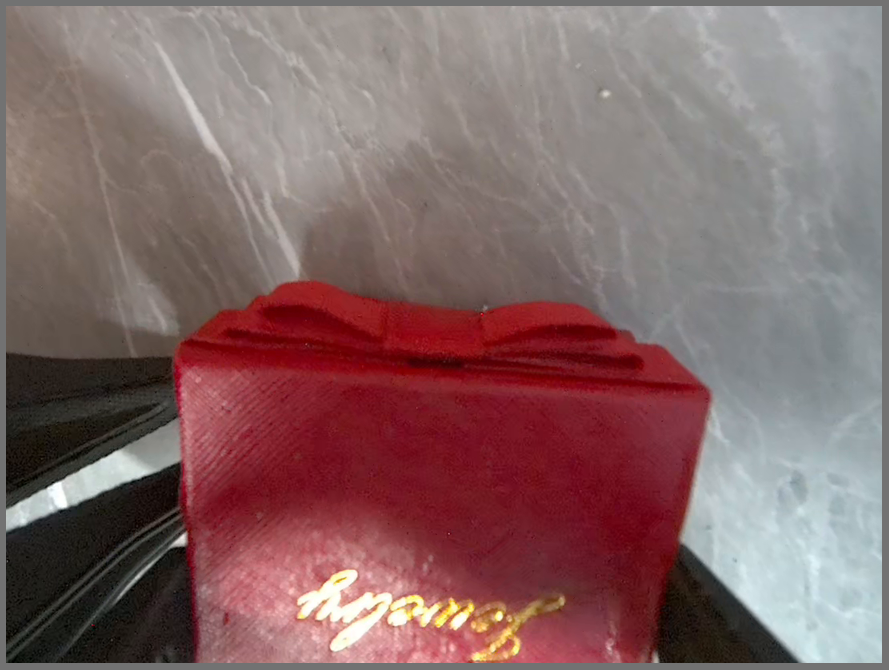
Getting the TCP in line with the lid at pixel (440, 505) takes 0.002 meters to the right and 0.017 meters up.
